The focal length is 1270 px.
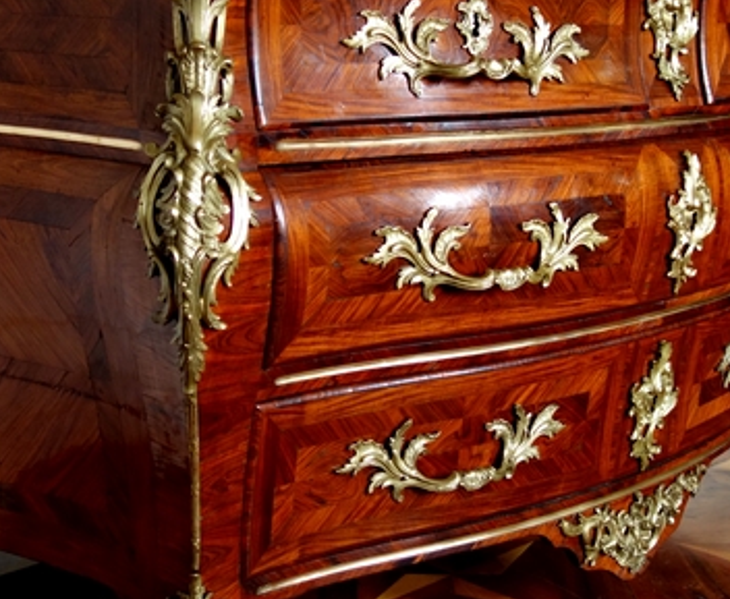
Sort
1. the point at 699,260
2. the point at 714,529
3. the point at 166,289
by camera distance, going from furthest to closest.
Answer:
1. the point at 714,529
2. the point at 699,260
3. the point at 166,289

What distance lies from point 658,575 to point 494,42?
2.75 ft

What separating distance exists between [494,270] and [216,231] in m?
0.33

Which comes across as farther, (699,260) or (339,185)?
(699,260)

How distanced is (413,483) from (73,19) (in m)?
0.55

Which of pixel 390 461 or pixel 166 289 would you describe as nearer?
pixel 166 289

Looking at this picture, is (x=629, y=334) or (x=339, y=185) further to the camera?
(x=629, y=334)

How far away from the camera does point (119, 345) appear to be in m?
1.11

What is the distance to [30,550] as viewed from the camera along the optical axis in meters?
1.29

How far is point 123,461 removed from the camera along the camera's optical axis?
1153 mm

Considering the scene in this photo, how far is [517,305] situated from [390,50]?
0.96 feet

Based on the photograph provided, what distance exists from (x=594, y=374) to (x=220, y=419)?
484 mm

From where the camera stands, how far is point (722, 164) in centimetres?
148

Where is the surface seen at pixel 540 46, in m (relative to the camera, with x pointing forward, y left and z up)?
(1.25, -0.17, 0.25)

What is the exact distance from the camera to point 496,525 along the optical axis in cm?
136

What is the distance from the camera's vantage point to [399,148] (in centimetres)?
116

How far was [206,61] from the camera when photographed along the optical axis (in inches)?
39.6

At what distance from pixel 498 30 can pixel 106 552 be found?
0.63 meters

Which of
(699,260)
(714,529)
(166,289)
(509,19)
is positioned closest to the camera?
(166,289)

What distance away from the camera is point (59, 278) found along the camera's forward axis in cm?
115

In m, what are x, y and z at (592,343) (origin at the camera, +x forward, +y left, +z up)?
(1.38, -0.25, -0.05)

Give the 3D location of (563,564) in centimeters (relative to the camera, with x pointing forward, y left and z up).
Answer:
(176, -27, -37)

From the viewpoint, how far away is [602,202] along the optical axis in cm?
133
